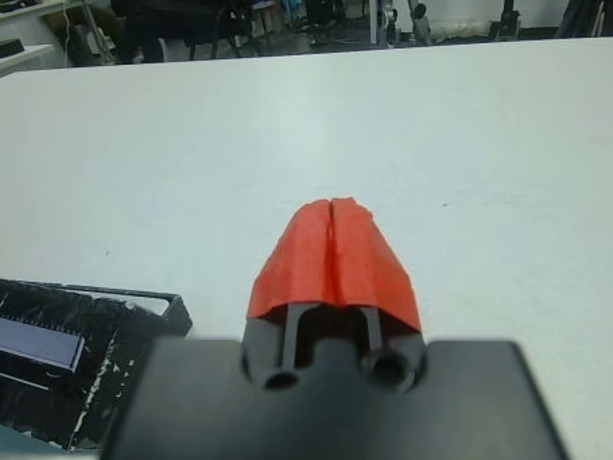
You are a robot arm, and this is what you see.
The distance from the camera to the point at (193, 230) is 0.285 meters.
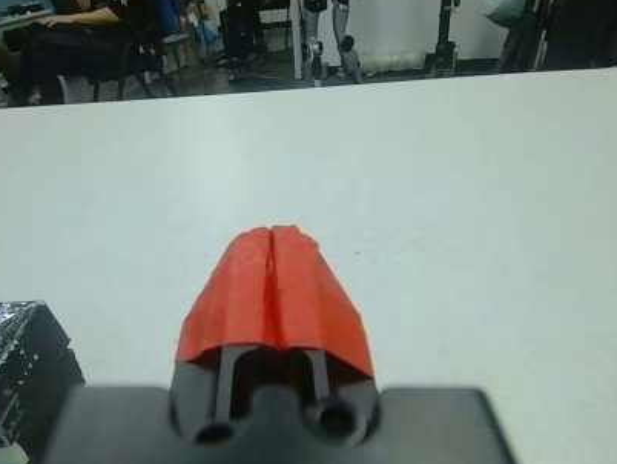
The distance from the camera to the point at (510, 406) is 0.178 meters.
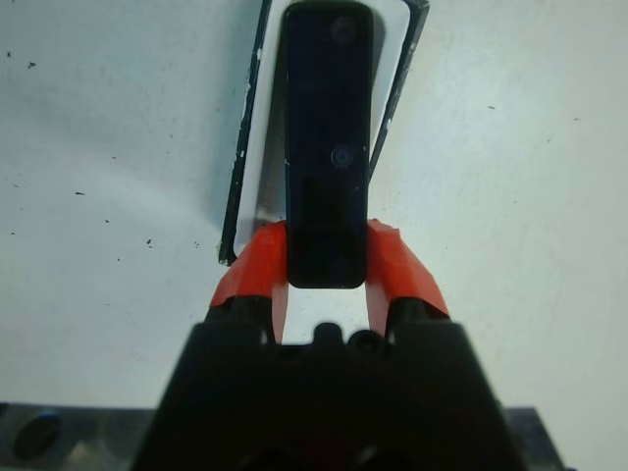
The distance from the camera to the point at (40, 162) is 0.111 meters.
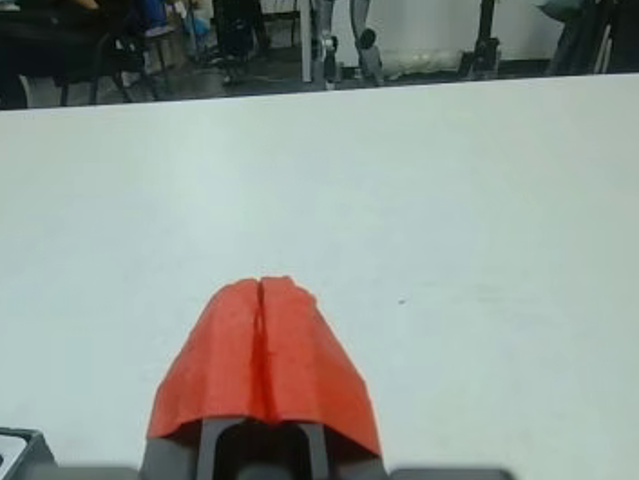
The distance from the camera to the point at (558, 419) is 0.194 meters.
